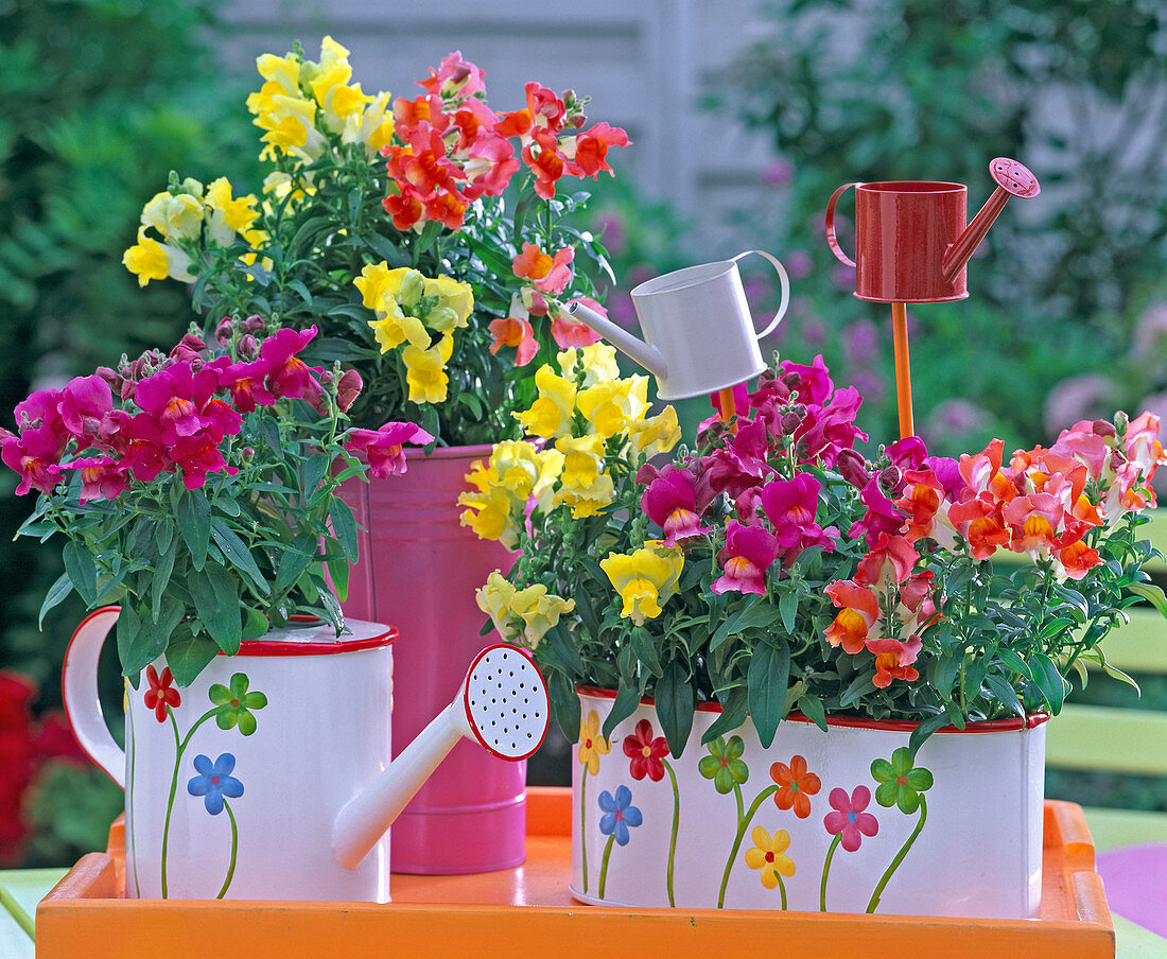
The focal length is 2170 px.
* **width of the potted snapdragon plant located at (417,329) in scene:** 1ft
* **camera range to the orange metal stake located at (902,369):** 4ft
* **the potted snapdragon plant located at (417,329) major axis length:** 2ft
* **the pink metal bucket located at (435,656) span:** 1ft
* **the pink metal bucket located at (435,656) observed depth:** 5ft
